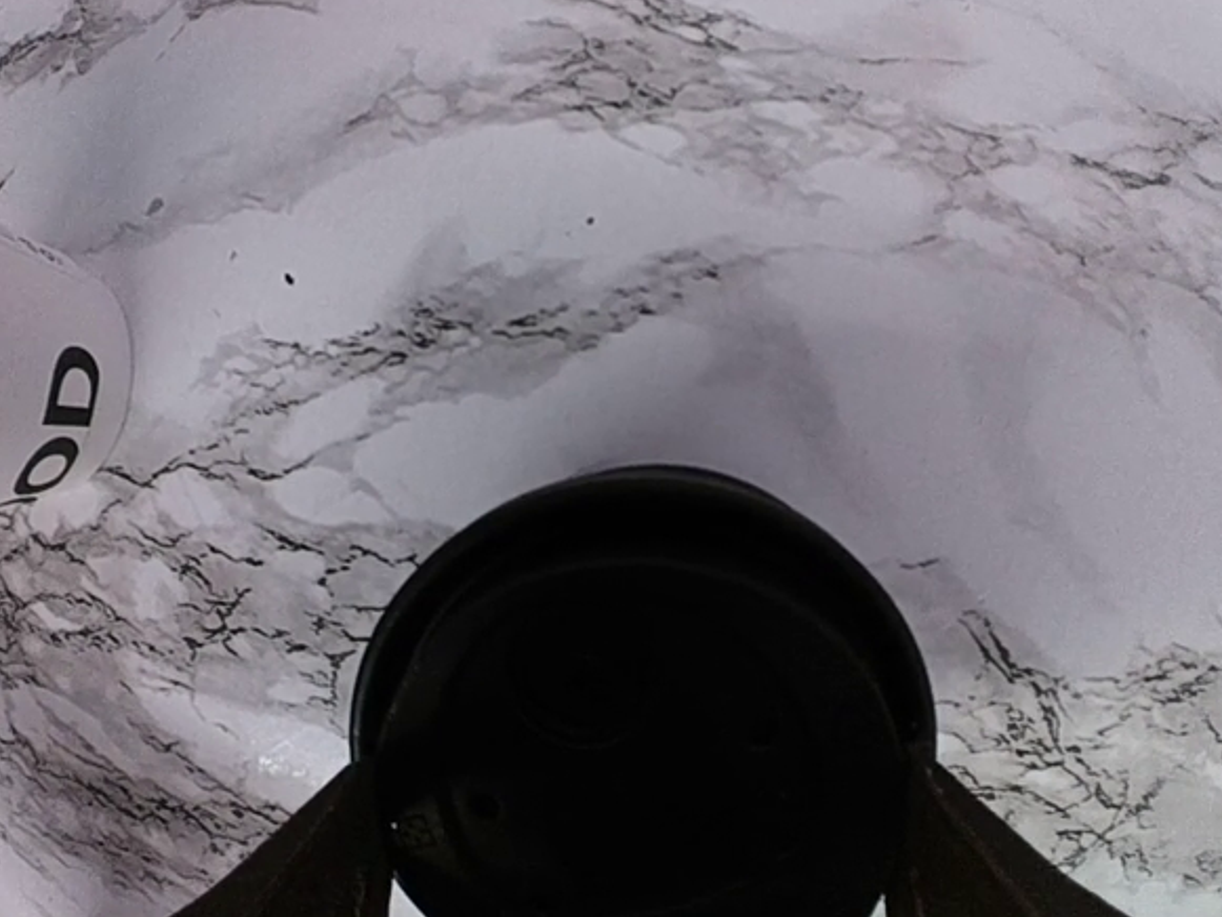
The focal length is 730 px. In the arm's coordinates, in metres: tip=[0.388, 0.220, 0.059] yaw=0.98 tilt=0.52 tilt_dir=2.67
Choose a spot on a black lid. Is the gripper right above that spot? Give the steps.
Black lid: at (640, 703)
Spot straight below the gripper: (638, 803)
Gap right in the picture ≈ 0.001 m
Gap up in the picture ≈ 0.019 m
Picture right, in the arm's axes = (cos(yaw), sin(yaw)) = (cos(0.98), sin(0.98)) = (0.557, 0.830)
Picture up, in the arm's axes = (-sin(yaw), cos(yaw)) = (-0.830, 0.557)
Move = gap right × picture right + gap up × picture up = 0.001 × (0.557, 0.830) + 0.019 × (-0.830, 0.557) = (-0.015, 0.011) m
New position = tip + move = (0.388, 0.220) + (-0.015, 0.011) = (0.373, 0.231) m
Distance to move = √((-0.015)² + 0.011²) = 0.019 m
Lined up (within 0.02 m)? 0.019 < 0.02, so yes
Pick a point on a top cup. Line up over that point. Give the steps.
Top cup: at (51, 335)
Spot straight below the gripper: (638, 803)
Gap right in the picture ≈ -0.128 m
Gap up in the picture ≈ 0.076 m
Picture right, in the arm's axes = (cos(yaw), sin(yaw)) = (cos(0.98), sin(0.98)) = (0.557, 0.830)
Picture up, in the arm's axes = (-sin(yaw), cos(yaw)) = (-0.830, 0.557)
Move = gap right × picture right + gap up × picture up = -0.128 × (0.557, 0.830) + 0.076 × (-0.830, 0.557) = (-0.134, -0.064) m
New position = tip + move = (0.388, 0.220) + (-0.134, -0.064) = (0.254, 0.156) m
Distance to move = √((-0.134)² + (-0.064)²) = 0.148 m
Already lined up (within 0.02 m)? 0.148 ≥ 0.02, so no
